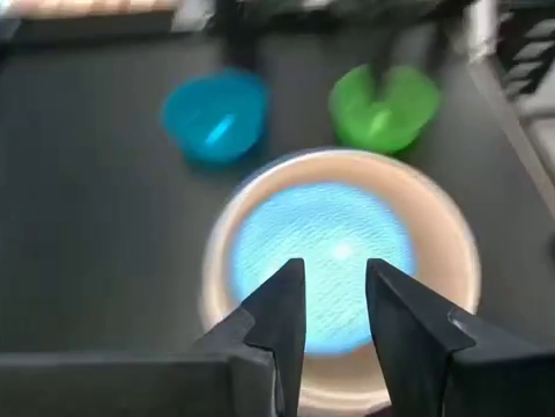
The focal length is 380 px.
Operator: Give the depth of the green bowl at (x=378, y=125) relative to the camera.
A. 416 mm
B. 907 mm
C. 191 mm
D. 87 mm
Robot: A
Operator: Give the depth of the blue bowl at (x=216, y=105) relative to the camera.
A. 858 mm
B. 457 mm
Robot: B
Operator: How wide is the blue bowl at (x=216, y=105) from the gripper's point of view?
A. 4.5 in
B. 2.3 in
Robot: A
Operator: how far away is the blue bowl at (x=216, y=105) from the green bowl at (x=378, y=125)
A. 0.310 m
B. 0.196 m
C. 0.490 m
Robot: B
